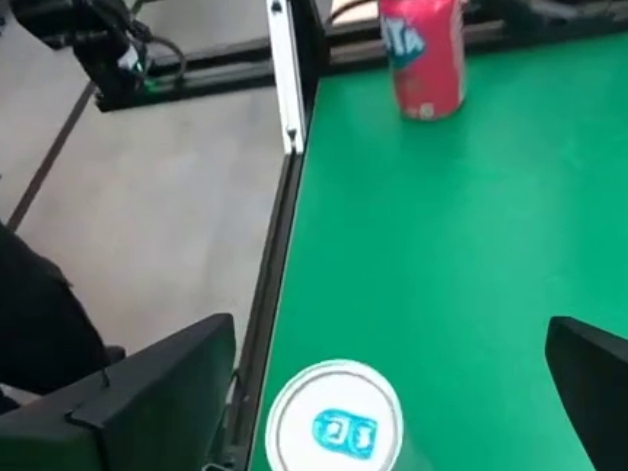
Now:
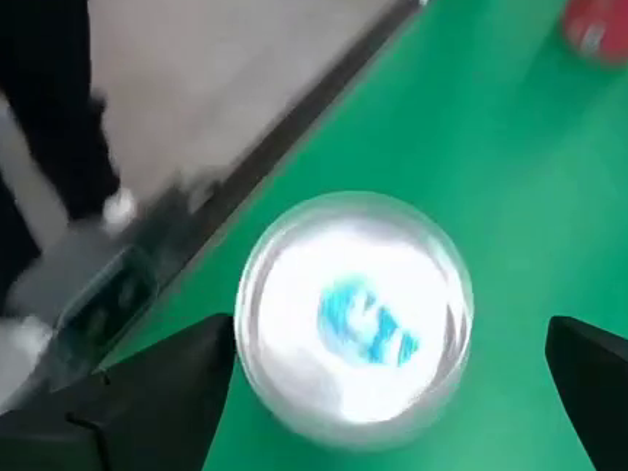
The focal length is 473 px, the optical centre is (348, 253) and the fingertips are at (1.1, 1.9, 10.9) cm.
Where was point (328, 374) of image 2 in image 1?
[338, 469]
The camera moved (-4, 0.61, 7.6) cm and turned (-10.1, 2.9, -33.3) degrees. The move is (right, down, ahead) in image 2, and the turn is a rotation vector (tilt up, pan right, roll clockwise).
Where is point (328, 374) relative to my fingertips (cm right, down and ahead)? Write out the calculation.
In image 1: (338, 469)
Lens distortion: small
Without the rotation = (338, 469) rotated by (10.1, -2.9, 33.3) degrees = (228, 336)
Disparity in x = 228 - 328 = -100 px
Pixels from centre = 228 - 348 = -120 px
Depth = (focal length * move right - pixels from centre * move ahead) / disparity = (473 * (-4) - (-120) * 7.6) / (-100) = (-1892 - (-912)) / (-100) = -980 / (-100) = 9.8 cm
Right of the camera = (x - centre x) * depth / focal length = (328 - 348) * 9.8 / 473 = -0.4 cm
Down from the camera = (y - centre y) * depth / focal length = (374 - 253) * 9.8 / 473 = 2.5 cm
Offset = (right, down, depth) - fingertips = (-0.4, 2.5, 9.8) - (1.1, 1.9, 10.9) = (-1.5, 0.6, -1.1) cm
If I closed now, would that point be between the fingertips? yes
